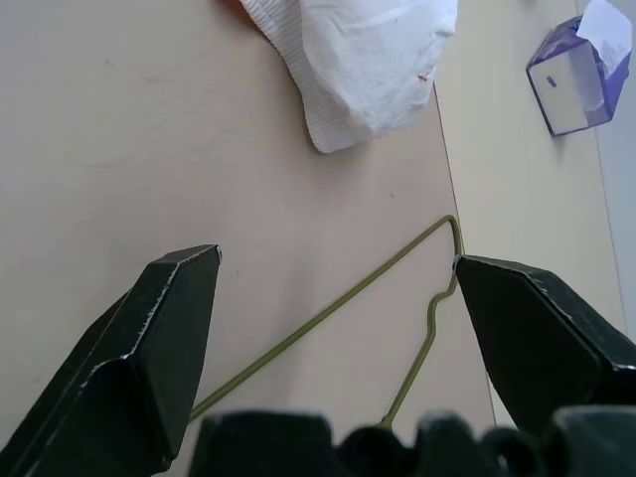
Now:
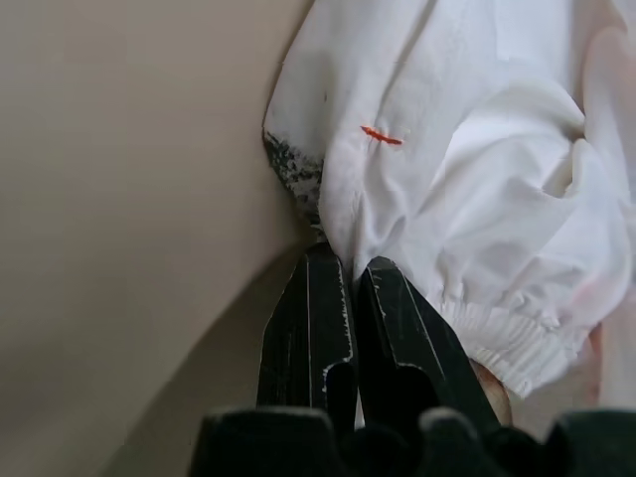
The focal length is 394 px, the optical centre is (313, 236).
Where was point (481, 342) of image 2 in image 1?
out of view
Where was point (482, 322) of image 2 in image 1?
out of view
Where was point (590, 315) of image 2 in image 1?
out of view
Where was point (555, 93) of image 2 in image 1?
out of view
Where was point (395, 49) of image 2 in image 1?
out of view
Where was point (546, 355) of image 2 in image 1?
out of view
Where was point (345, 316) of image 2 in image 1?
on the gripper
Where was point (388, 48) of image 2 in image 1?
out of view
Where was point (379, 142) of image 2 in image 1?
out of view
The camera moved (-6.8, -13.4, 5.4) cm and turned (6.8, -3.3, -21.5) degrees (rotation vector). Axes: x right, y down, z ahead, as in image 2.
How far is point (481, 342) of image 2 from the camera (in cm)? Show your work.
In image 1: out of view, so can't triangulate
Depth ~ 11.6 cm
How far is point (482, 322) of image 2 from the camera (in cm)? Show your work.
In image 1: out of view, so can't triangulate
Depth ~ 11.4 cm
